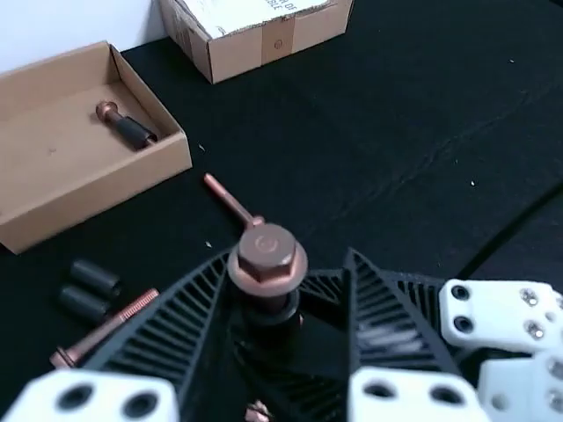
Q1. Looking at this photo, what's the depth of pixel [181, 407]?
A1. The depth is 2.9 in.

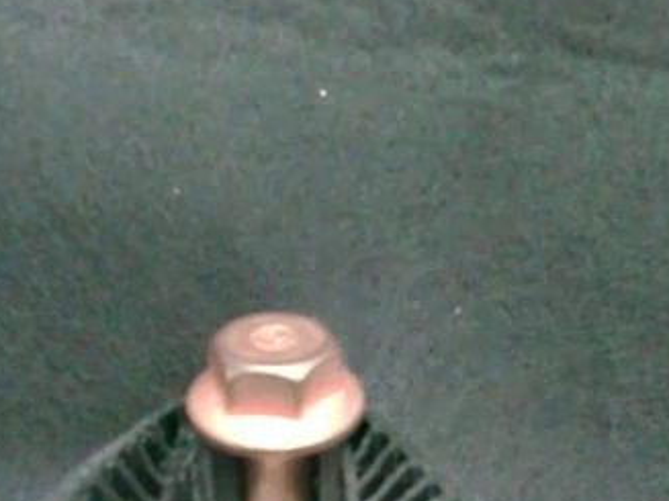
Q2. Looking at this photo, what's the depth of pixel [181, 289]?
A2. The depth is 5.3 in.

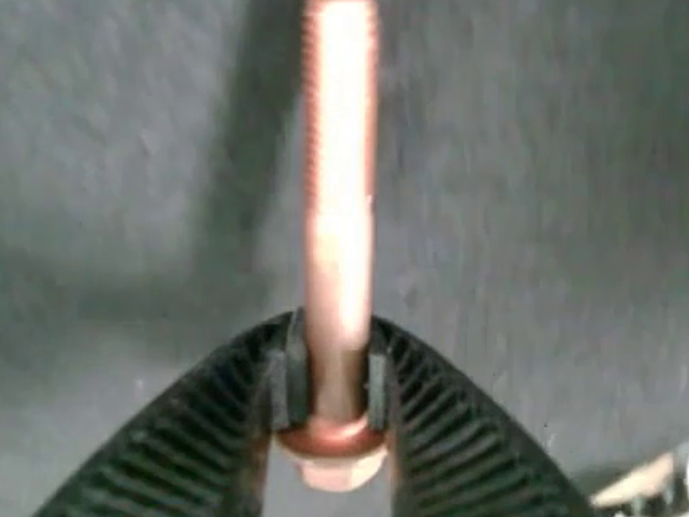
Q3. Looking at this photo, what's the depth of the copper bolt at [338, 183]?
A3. The depth is 4.0 in.

